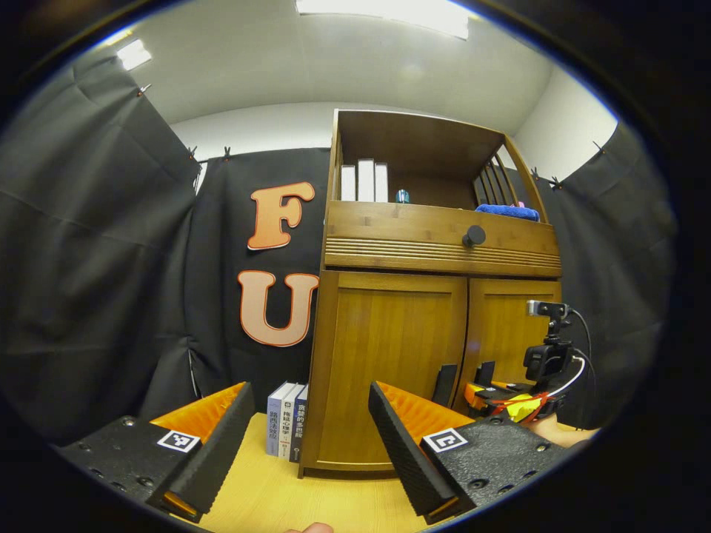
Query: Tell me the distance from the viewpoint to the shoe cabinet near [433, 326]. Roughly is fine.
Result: approximately 0.40 m
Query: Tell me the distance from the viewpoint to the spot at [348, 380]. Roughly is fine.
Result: approximately 0.38 m
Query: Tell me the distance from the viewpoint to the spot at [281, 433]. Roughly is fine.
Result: approximately 0.44 m
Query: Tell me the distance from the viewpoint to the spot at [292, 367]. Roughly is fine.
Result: approximately 0.76 m
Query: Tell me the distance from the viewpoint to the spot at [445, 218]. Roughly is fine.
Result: approximately 0.44 m
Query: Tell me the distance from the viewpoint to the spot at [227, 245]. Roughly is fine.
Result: approximately 0.86 m
